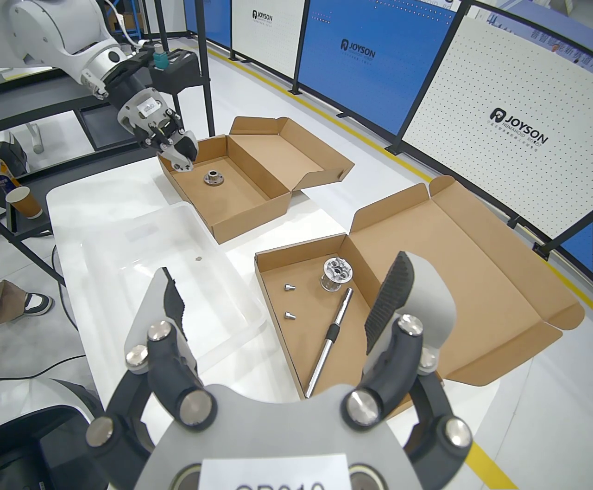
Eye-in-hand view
### i need the depth for the spot at (248,373)
36 centimetres.

### Less than 110 centimetres between the lens and the spot at (314,93)? (Y/N)
N.

### What's the distance to the spot at (380,157) from the camera position?
188 centimetres.

### What's the camera depth reading for the spot at (472,255)?
42 centimetres.

### How far from the camera would you say the spot at (201,165) is?
65 centimetres.

